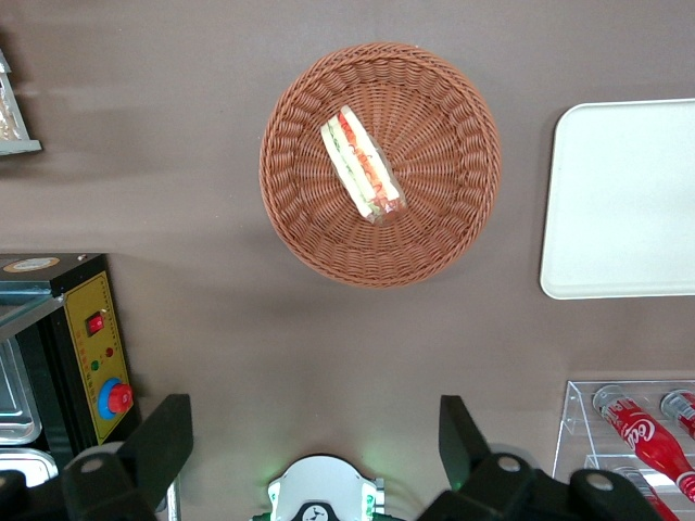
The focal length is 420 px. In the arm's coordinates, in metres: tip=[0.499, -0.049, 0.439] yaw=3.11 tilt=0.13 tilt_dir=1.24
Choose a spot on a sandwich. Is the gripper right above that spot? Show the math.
Sandwich: at (361, 166)
Where the gripper would land: (351, 213)
Offset right in the image ≈ 0.014 m
Offset up in the image ≈ 0.068 m
Image right, in the arm's axes = (cos(yaw), sin(yaw)) = (cos(3.11), sin(3.11)) = (-1.000, 0.032)
Image up, in the arm's axes = (-sin(yaw), cos(yaw)) = (-0.032, -1.000)
Move = offset right × image right + offset up × image up = 0.014 × (-1.000, 0.032) + 0.068 × (-0.032, -1.000) = (-0.016, -0.068) m
Target = tip + move = (0.499, -0.049) + (-0.016, -0.068) = (0.483, -0.117) m
Length of the move = √((-0.016)² + (-0.068)²) = 0.070 m
Lined up (within 0.02 m)? 0.070 ≥ 0.02, so no
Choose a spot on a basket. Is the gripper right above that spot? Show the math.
Basket: at (434, 232)
Where the gripper would land: (351, 213)
Offset right in the image ≈ 0.113 m
Offset up in the image ≈ -0.025 m
Image right, in the arm's axes = (cos(yaw), sin(yaw)) = (cos(3.11), sin(3.11)) = (-1.000, 0.032)
Image up, in the arm's axes = (-sin(yaw), cos(yaw)) = (-0.032, -1.000)
Move = offset right × image right + offset up × image up = 0.113 × (-1.000, 0.032) + (-0.025) × (-0.032, -1.000) = (-0.112, 0.029) m
Target = tip + move = (0.499, -0.049) + (-0.112, 0.029) = (0.387, -0.020) m
Length of the move = √((-0.112)² + 0.029²) = 0.116 m
Lined up (within 0.02 m)? 0.116 ≥ 0.02, so no
